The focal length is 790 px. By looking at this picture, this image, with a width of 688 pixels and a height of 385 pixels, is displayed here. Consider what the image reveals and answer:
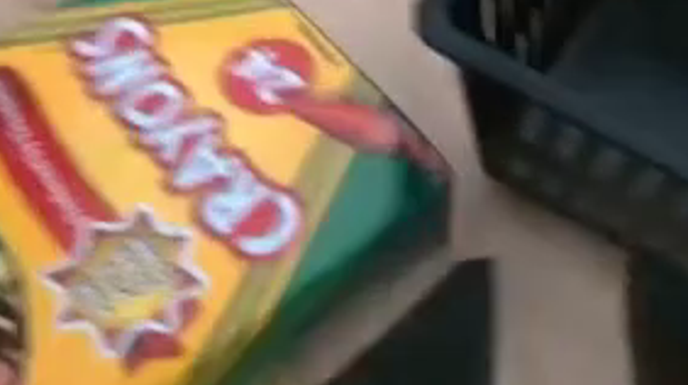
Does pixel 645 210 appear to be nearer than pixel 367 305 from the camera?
Yes

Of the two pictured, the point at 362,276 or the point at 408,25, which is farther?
the point at 408,25

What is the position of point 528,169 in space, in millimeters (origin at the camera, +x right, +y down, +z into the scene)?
(34, -4, 143)

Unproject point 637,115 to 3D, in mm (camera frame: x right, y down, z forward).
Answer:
(66, -17, 169)

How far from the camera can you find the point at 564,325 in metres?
0.149

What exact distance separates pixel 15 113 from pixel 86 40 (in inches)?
0.67

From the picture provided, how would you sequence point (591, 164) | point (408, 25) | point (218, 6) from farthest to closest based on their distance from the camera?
point (408, 25) > point (218, 6) > point (591, 164)

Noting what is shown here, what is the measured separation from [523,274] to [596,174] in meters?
0.033

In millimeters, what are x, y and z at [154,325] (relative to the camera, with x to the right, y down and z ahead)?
(-26, 19, 121)

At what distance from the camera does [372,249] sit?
0.130 metres

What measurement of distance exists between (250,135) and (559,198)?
59 millimetres

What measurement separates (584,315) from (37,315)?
0.307 ft

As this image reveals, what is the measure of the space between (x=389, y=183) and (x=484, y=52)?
0.029 metres

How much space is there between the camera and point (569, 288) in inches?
5.98

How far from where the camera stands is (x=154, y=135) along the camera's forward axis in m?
0.135

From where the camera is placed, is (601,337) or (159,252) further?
(601,337)

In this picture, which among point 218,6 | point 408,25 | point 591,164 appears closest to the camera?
point 591,164

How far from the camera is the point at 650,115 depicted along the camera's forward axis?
0.554ft

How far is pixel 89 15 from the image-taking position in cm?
14.7

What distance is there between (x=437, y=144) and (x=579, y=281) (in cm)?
4.1

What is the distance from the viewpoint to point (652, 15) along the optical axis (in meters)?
0.182

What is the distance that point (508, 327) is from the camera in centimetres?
14.9

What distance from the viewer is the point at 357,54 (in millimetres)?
178
